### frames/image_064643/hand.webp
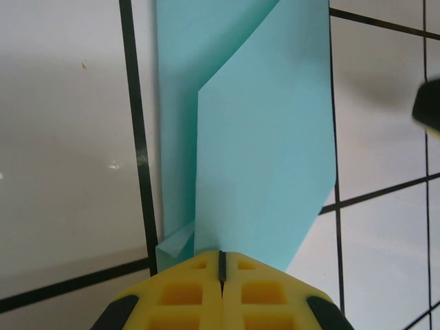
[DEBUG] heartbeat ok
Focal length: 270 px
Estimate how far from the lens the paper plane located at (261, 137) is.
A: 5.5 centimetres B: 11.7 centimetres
B

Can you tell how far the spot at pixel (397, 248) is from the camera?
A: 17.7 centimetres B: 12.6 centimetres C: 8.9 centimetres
A

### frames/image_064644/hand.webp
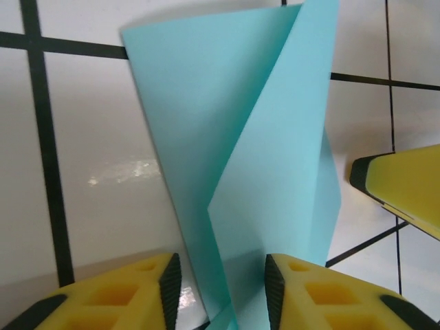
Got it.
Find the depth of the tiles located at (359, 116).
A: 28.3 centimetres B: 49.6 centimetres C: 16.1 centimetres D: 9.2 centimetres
C

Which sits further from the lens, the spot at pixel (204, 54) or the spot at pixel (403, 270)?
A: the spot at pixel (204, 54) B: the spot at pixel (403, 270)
B

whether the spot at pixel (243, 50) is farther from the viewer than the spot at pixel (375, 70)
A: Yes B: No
B

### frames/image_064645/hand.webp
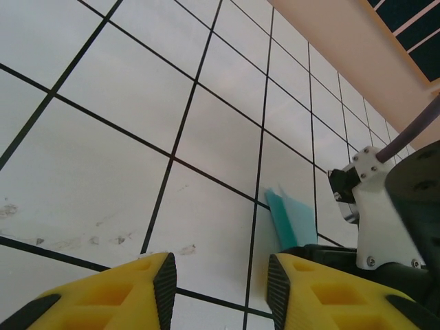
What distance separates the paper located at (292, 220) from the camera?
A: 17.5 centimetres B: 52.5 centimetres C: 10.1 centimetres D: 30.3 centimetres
D

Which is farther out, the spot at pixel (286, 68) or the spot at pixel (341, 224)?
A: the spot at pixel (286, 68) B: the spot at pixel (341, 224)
A

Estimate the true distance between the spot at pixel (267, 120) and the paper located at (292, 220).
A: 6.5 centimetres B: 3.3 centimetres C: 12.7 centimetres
C

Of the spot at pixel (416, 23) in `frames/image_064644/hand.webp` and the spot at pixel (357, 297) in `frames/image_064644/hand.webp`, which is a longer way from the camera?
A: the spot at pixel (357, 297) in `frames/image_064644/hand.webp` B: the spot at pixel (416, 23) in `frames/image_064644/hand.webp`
B

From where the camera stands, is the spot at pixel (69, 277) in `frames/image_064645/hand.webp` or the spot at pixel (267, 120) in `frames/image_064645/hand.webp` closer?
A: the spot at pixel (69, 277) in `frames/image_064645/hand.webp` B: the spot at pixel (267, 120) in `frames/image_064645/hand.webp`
A

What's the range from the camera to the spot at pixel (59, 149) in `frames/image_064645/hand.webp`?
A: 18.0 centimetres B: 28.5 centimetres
A

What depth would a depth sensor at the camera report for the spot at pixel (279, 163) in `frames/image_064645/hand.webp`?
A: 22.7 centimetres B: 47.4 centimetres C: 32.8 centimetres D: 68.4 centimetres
C

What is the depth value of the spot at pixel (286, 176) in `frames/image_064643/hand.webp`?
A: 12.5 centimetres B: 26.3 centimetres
A

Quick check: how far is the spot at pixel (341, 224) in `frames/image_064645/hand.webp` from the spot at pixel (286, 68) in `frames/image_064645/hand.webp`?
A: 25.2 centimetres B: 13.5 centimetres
A

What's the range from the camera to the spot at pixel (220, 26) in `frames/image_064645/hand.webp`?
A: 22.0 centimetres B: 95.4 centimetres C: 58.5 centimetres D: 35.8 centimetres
D

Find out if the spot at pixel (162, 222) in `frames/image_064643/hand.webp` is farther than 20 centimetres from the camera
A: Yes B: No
B

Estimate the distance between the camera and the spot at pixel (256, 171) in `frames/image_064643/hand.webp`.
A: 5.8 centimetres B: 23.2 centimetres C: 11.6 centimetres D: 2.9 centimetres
C

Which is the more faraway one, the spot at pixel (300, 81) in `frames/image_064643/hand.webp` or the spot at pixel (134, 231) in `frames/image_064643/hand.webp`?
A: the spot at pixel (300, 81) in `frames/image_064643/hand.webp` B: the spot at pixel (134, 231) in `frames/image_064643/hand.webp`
A

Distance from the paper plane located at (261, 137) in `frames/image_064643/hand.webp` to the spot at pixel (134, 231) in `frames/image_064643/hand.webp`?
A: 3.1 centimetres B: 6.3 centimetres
B

